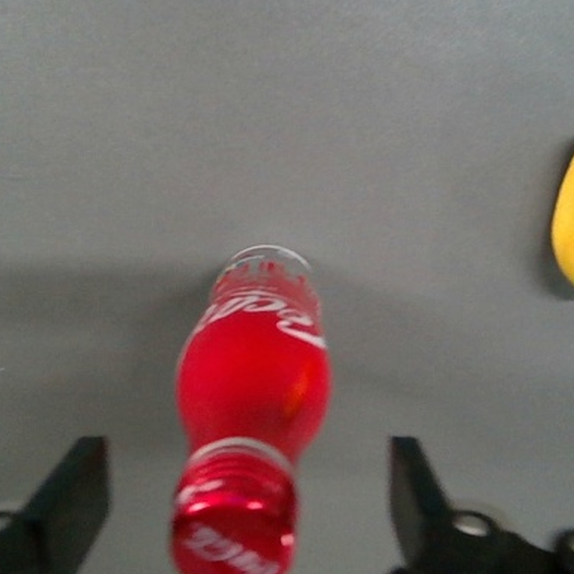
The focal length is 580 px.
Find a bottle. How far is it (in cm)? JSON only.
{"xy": [253, 392], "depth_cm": 15.0}
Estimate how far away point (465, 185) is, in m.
0.288
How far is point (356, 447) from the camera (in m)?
0.319
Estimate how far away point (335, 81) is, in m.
0.277
